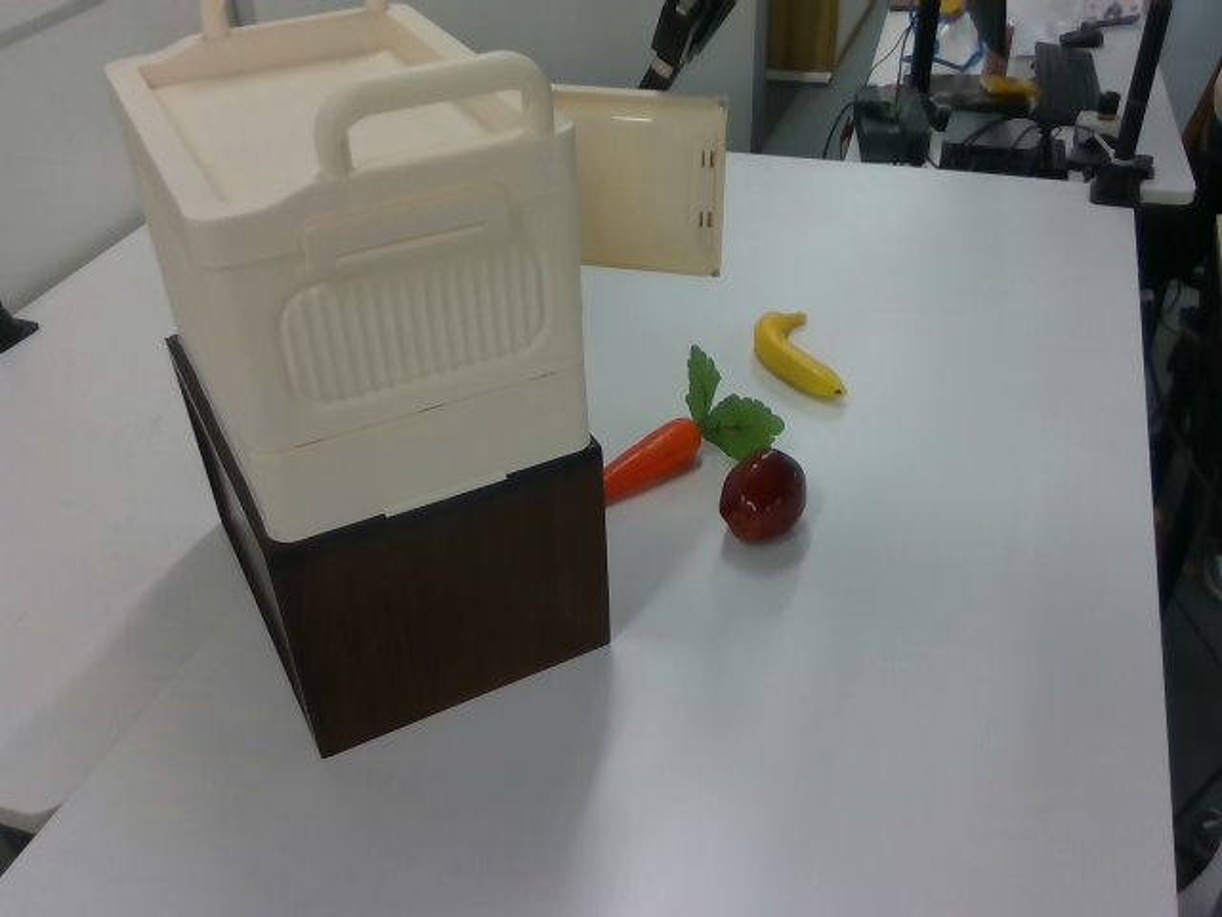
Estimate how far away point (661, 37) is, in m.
0.911
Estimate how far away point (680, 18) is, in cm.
87.7
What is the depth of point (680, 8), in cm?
87.6
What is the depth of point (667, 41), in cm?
92.2
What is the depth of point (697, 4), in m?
0.889
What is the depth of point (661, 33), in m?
0.905
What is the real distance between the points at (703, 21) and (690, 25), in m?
0.044
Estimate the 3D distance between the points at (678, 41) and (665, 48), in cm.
2.5
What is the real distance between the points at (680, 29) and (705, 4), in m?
0.028
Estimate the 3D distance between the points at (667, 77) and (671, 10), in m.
0.082
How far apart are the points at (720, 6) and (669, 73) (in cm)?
7.1
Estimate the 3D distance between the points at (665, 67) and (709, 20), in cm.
5.4
